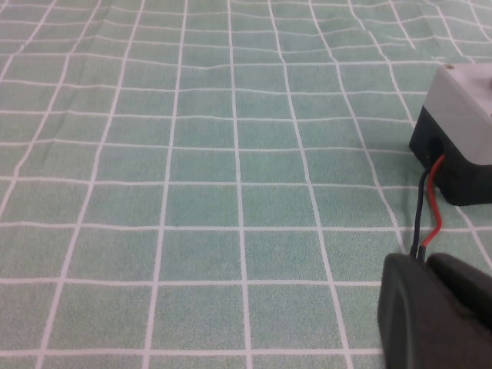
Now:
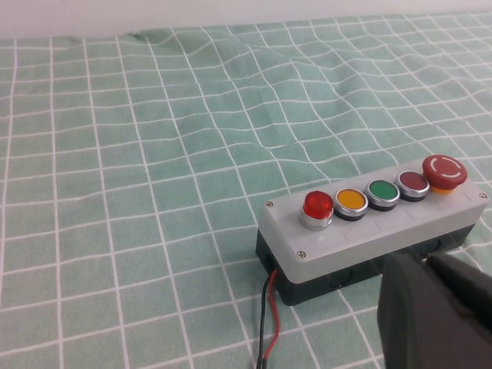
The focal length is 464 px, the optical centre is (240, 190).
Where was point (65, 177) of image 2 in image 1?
[192, 49]
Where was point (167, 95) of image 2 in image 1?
[310, 1]
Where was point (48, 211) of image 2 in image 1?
[171, 73]
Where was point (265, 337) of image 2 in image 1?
[422, 228]
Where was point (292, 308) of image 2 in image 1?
[458, 208]
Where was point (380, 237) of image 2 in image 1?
out of view
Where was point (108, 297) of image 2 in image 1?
[226, 155]
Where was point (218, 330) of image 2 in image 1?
[358, 210]
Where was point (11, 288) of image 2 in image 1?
[121, 128]
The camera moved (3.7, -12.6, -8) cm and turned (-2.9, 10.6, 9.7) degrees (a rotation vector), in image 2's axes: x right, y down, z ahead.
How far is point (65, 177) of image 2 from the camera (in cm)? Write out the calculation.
Match in image 1: (192, 49)
Lens distortion: small
Without the rotation = (192, 49) rotated by (2.9, -10.6, -9.7) degrees = (74, 35)
Parallax in y = 35 - 177 = -142 px
Pixels from centre = 35 - 190 = -155 px
Depth = (focal length · move down - pixels from centre · move ahead) / parallax = (464 · (-12.6) - (-155) · (-8)) / (-142) = (-5846.4 - 1240) / (-142) = -7086.4 / (-142) = 49.9 cm
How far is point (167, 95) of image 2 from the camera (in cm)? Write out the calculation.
Match in image 1: (310, 1)
Lens distortion: small
Without the rotation = (310, 1) rotated by (2.9, -10.6, -9.7) degrees = (189, -28)
Parallax in y = -28 - 95 = -123 px
Pixels from centre = -28 - 190 = -218 px
Depth = (focal length · move down - pixels from centre · move ahead) / parallax = (464 · (-12.6) - (-218) · (-8)) / (-123) = (-5846.4 - 1744) / (-123) = -7590.4 / (-123) = 61.7 cm
